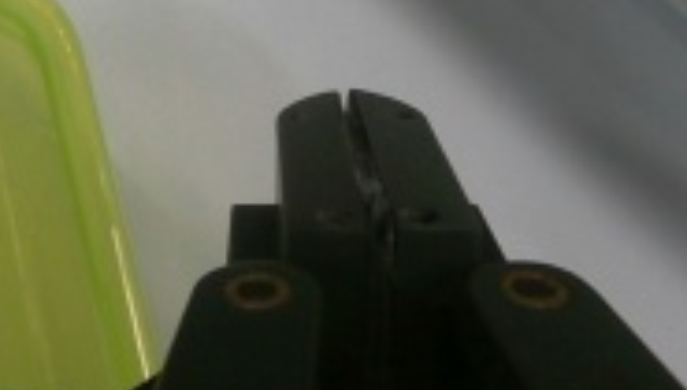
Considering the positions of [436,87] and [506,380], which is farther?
[436,87]

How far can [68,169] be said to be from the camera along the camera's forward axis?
0.581 ft

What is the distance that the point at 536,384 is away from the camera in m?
0.064

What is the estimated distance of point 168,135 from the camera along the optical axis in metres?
0.180

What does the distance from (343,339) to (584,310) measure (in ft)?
0.074

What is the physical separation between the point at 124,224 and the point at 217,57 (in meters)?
0.043

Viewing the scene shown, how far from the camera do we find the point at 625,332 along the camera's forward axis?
0.070m

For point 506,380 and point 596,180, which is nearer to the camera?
point 506,380

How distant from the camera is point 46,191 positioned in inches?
6.93

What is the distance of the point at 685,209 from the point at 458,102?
0.054 metres

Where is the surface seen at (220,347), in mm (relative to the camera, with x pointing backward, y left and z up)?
(-65, 10, -12)

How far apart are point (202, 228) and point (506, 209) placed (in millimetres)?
67

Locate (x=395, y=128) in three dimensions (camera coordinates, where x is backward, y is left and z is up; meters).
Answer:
(-0.106, -0.007, 0.009)

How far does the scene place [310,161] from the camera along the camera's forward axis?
0.306 feet

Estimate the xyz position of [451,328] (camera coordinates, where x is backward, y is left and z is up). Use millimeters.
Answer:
(-80, -10, -13)

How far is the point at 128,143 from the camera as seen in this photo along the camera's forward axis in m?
0.179

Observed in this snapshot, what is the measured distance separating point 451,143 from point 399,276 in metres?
0.106

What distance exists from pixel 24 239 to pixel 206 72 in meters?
0.055

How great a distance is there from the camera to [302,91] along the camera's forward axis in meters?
0.183

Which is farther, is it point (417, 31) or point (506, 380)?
point (417, 31)

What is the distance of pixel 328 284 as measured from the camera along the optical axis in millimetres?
80
